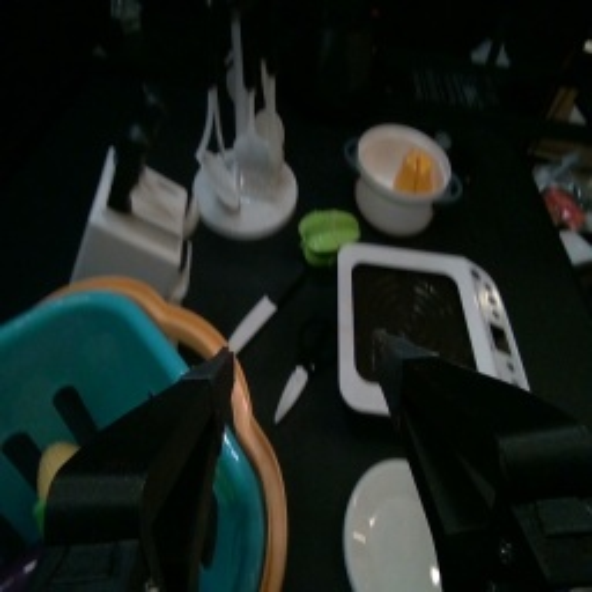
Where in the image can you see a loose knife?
(297, 373)

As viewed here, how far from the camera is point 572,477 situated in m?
0.07

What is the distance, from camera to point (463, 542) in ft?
0.33

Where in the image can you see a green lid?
(329, 234)

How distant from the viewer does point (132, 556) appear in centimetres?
6.6

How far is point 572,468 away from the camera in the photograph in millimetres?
73

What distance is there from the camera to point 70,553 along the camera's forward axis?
0.07m
